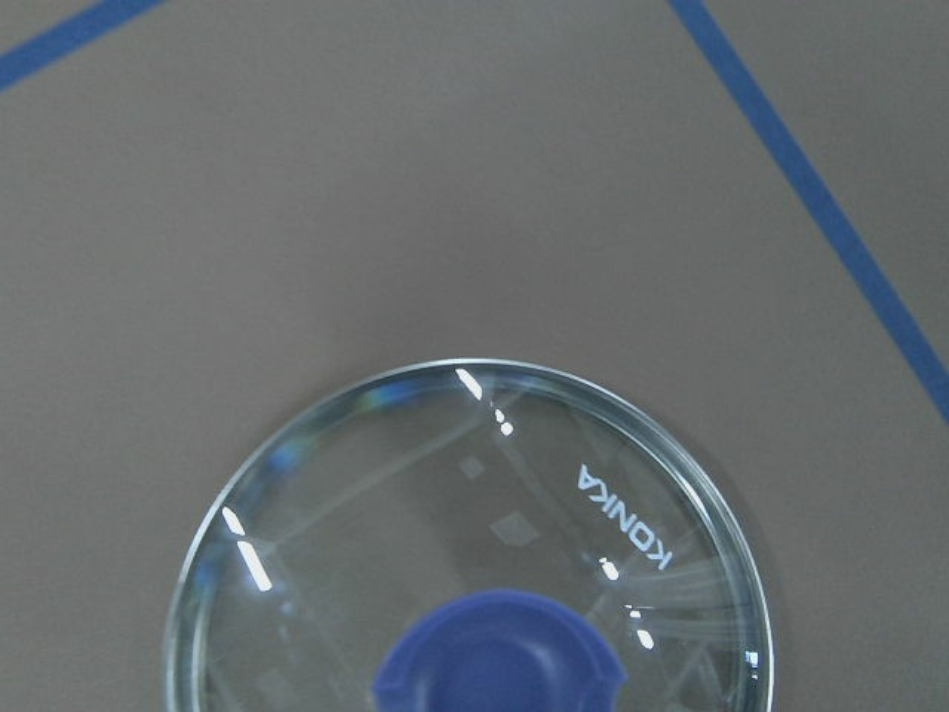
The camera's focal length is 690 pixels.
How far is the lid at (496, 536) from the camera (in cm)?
21.1
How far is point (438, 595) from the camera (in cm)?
20.6
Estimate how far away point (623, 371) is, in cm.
21.9
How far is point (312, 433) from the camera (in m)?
0.21
